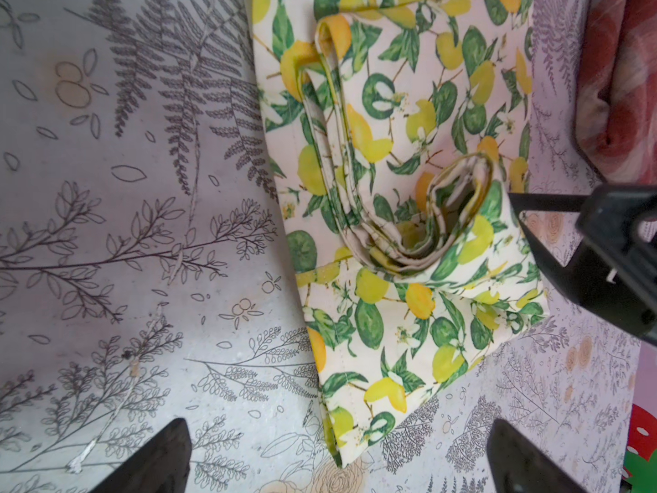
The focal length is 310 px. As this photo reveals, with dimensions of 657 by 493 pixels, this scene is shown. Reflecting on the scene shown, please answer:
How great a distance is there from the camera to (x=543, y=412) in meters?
0.310

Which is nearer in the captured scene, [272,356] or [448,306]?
[272,356]

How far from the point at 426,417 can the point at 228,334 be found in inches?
6.20

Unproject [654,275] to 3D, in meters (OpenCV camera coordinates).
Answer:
(0.102, 0.008, 0.091)

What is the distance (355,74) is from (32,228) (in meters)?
0.130

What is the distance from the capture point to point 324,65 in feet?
0.437

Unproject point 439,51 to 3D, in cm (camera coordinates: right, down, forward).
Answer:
(5.7, -9.3, 15.8)

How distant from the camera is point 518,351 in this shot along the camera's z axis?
0.898 feet

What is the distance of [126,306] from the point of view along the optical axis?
0.390 feet

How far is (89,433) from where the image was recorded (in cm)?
11.5

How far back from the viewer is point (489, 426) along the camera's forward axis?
0.256m

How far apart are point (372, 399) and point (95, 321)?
0.125 metres

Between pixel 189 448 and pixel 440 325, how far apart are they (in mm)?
137

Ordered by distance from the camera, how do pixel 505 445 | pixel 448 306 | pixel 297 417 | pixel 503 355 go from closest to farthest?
pixel 505 445 → pixel 297 417 → pixel 448 306 → pixel 503 355

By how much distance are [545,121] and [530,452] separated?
288mm

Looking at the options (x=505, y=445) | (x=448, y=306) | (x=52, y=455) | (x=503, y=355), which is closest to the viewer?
(x=505, y=445)

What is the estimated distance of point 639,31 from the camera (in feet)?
0.920

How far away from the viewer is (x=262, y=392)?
148mm

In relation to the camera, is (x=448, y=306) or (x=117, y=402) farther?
(x=448, y=306)

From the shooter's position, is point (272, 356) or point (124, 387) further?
point (272, 356)

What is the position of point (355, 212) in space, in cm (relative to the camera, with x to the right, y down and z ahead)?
(1.3, -1.5, 14.7)

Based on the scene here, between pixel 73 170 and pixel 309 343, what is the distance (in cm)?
11.7

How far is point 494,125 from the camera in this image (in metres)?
0.191
